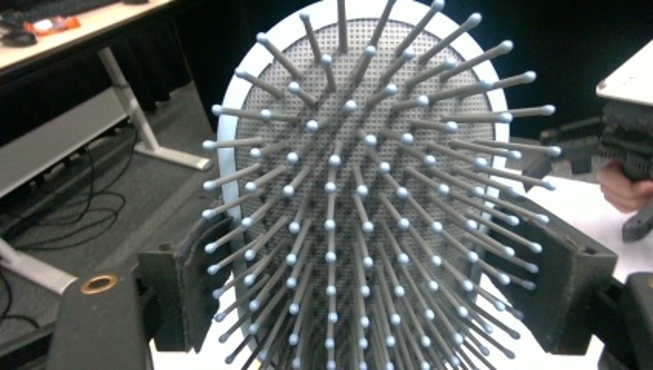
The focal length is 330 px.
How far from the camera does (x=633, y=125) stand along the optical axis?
0.30 m

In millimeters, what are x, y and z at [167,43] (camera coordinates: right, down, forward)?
(-1003, -892, 2105)

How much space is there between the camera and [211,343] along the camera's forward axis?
1.165 feet

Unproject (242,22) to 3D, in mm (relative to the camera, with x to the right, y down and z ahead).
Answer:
(-309, -608, 1247)

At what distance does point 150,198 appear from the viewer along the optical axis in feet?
5.00

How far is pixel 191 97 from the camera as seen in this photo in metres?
2.20

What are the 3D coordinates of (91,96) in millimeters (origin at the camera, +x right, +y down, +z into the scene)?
(-1060, -400, 1502)

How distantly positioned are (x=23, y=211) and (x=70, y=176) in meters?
0.25

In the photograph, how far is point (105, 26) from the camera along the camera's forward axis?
0.93m

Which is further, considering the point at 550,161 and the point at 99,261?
the point at 99,261

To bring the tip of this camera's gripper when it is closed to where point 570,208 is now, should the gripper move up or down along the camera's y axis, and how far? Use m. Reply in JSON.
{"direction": "down", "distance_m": 0.027}

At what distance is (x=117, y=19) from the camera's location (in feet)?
3.26

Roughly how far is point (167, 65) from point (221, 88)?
902 millimetres

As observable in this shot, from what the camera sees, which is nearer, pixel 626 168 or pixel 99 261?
pixel 626 168

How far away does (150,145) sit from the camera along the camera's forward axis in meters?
1.71

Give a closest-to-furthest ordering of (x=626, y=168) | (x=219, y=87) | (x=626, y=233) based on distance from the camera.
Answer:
(x=626, y=233)
(x=626, y=168)
(x=219, y=87)

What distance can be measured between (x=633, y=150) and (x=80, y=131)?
1786 millimetres

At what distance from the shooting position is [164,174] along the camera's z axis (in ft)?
5.37

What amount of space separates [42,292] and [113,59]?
970 millimetres

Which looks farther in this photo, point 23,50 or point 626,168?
point 23,50

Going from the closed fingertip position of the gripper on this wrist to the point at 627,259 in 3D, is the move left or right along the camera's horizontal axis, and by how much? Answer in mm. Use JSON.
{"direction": "right", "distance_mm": 345}

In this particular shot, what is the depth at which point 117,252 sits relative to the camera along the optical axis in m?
1.31

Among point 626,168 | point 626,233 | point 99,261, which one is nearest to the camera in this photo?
point 626,233

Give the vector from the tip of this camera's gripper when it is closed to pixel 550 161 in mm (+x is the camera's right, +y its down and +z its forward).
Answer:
(220, -30, 227)

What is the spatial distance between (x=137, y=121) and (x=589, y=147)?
1.76 metres

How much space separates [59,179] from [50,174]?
8.1 centimetres

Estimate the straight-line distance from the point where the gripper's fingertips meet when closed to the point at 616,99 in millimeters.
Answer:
318
